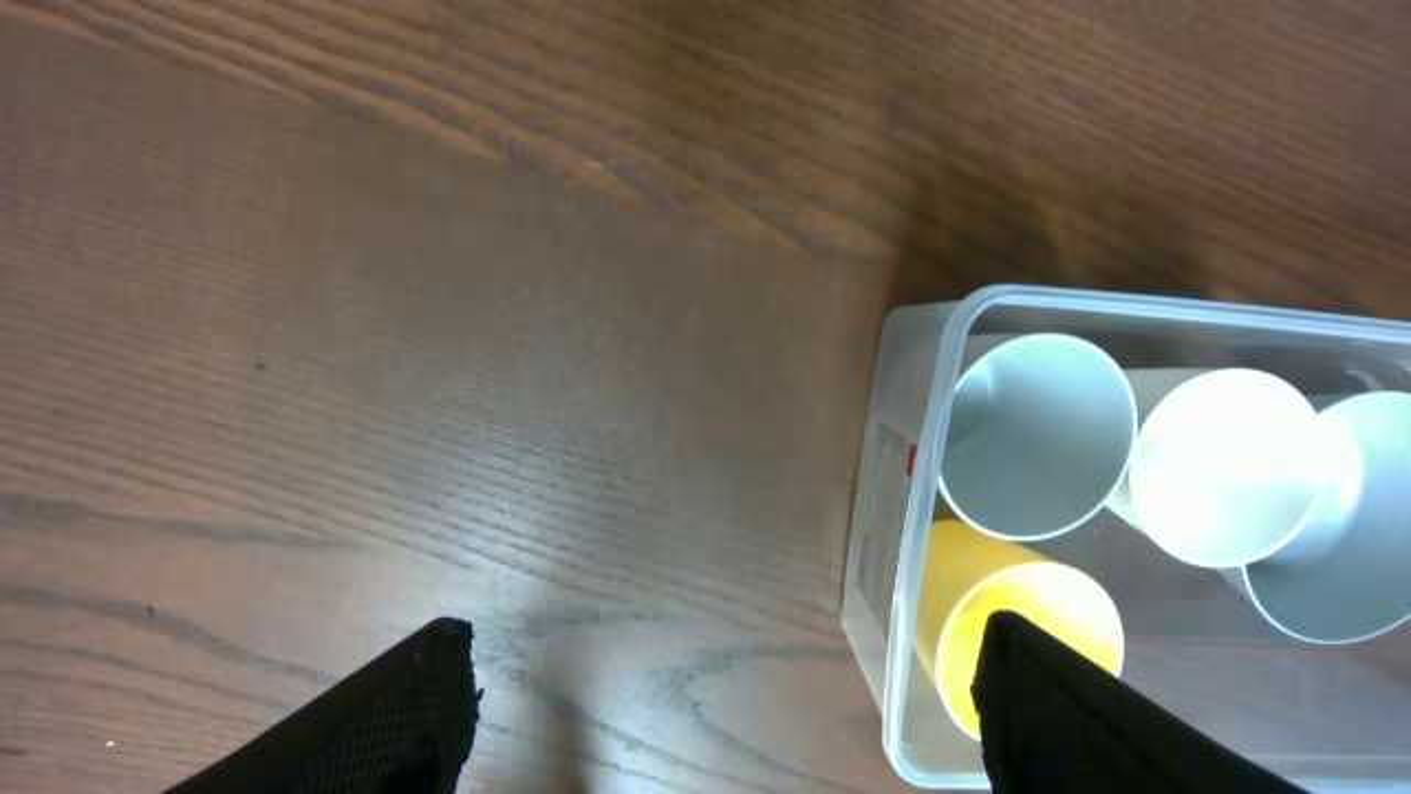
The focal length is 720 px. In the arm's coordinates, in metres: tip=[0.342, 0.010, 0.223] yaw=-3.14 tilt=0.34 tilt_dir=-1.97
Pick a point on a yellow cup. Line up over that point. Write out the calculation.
Yellow cup: at (986, 574)
Going straight down, the gripper lands at: (638, 396)
Error right in the picture ≈ 0.126 m
Error up in the picture ≈ -0.055 m
Picture right, in the arm's axes = (cos(yaw), sin(yaw)) = (cos(-3.14), sin(-3.14)) = (-1.000, -0.002)
Picture up, in the arm's axes = (-sin(yaw), cos(yaw)) = (0.002, -1.000)
Move = error right × picture right + error up × picture up = 0.126 × (-1.000, -0.002) + (-0.055) × (0.002, -1.000) = (-0.126, 0.055) m
Goal = tip + move = (0.342, 0.010) + (-0.126, 0.055) = (0.216, 0.065) m
Distance to move = √((-0.126)² + 0.055²) = 0.137 m
Lined up before moving (within 0.02 m)? 0.137 ≥ 0.02, so no
